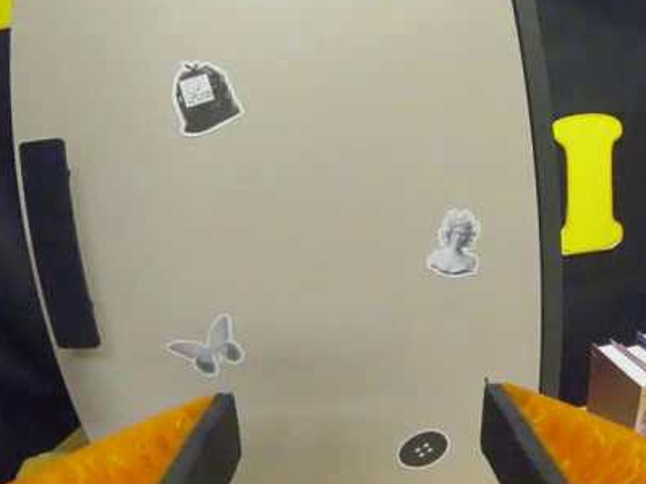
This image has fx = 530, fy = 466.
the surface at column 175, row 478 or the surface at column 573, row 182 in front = surface at column 175, row 478
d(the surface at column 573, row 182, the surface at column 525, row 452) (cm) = 76
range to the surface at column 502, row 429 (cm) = 13
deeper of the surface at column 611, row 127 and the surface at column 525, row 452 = surface at column 611, row 127
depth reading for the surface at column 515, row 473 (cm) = 11
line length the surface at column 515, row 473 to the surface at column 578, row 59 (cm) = 83
